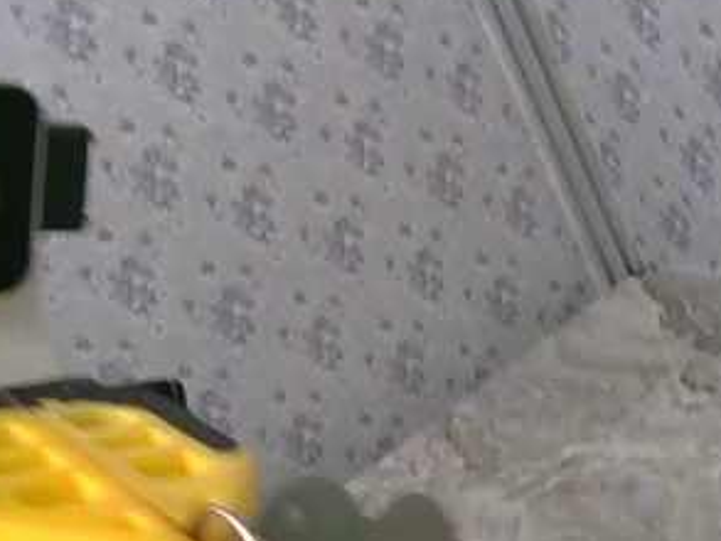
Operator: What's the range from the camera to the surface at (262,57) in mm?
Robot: 802 mm.
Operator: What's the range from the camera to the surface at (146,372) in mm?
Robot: 779 mm.
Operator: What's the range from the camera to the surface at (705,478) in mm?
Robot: 595 mm.
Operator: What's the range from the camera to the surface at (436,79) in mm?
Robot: 872 mm.
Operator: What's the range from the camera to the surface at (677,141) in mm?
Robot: 809 mm.
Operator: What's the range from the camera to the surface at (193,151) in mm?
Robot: 783 mm.
